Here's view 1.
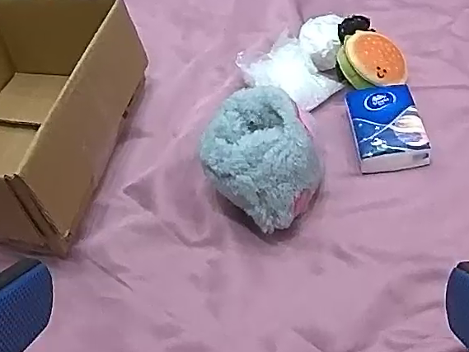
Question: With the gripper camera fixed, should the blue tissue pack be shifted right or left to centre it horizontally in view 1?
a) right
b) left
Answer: b

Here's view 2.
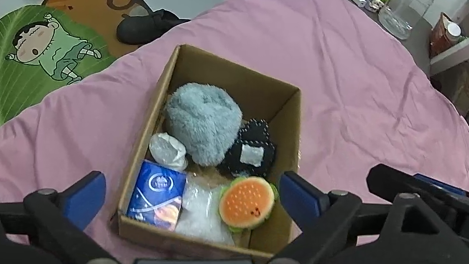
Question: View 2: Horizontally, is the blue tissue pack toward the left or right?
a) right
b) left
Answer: b

